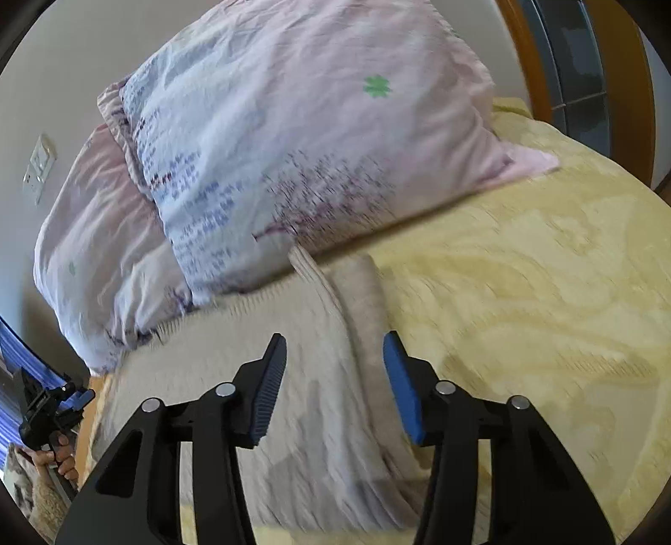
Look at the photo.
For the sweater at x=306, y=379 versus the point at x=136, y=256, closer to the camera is the sweater at x=306, y=379.
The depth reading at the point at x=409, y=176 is 20.7 cm.
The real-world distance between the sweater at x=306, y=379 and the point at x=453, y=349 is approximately 10.6 cm.
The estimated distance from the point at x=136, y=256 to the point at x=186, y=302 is 10.9 cm.
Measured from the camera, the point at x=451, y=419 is 6.1 cm away.
